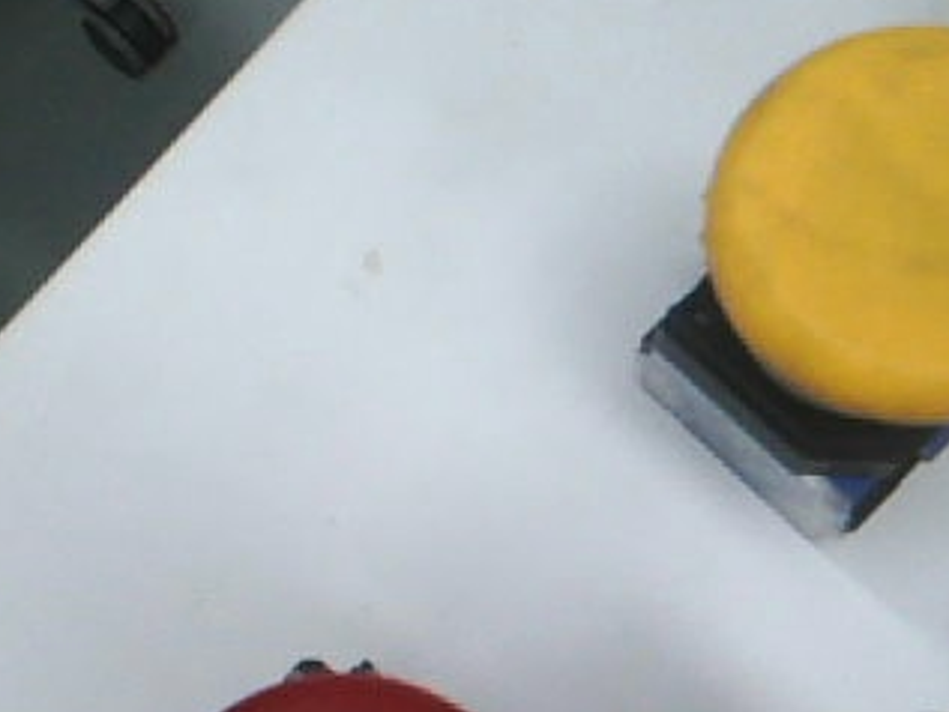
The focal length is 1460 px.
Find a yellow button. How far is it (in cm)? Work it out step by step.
Location: (920, 231)
Edge pixels: (920, 28), (920, 423)
Apparent span = 423 - 28 = 395 px
True span ~ 3.8 cm
Depth = focal length * true span / apparent span = 1460 * 3.8 / 395 = 14.0 cm
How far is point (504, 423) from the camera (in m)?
0.214
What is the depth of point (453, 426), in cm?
21.4
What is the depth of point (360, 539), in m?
0.212
